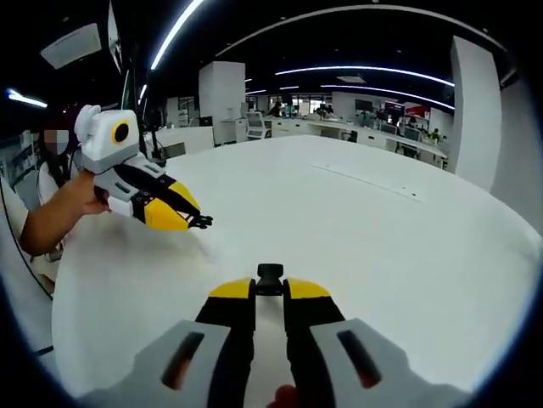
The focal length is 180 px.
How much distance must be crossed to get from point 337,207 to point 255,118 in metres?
3.269

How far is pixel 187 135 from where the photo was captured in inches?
72.98

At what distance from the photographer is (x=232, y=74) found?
396.3cm

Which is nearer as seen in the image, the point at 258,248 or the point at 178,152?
the point at 258,248

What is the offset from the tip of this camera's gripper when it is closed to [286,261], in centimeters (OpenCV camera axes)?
(0.4, 0.3, 4.1)

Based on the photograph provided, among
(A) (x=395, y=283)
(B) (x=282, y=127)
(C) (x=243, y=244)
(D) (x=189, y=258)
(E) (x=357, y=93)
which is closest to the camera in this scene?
(A) (x=395, y=283)

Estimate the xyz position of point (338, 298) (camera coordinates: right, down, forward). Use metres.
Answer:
(0.056, 0.081, 0.126)

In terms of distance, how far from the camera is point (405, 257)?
0.156 m

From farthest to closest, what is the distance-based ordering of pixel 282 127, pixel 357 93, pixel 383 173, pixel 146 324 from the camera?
pixel 357 93 > pixel 282 127 > pixel 383 173 > pixel 146 324

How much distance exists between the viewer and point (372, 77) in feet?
12.211

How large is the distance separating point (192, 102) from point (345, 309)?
6527 mm

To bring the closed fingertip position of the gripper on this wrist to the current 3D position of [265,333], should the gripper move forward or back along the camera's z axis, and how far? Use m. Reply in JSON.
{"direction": "back", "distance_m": 0.025}

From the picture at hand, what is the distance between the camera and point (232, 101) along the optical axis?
4.291 m

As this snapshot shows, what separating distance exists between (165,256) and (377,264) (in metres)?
0.228

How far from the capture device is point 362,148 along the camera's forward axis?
70.4cm

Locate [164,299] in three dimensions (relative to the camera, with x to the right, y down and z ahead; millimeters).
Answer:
(-95, 86, 120)

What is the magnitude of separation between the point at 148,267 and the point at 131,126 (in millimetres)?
169

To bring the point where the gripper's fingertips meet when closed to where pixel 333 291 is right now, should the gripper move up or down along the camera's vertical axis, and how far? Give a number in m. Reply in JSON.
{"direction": "down", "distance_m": 0.022}

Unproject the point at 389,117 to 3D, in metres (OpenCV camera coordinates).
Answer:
(2.920, -2.079, 3.319)

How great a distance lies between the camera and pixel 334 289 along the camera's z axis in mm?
135

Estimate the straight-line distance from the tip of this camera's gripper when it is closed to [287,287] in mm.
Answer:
22

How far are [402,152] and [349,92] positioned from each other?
278.4cm

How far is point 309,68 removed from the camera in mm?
3872

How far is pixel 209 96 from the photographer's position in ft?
13.323

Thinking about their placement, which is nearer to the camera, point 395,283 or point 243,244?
point 395,283

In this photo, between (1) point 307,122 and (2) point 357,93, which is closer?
(1) point 307,122

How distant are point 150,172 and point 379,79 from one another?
6.144 m
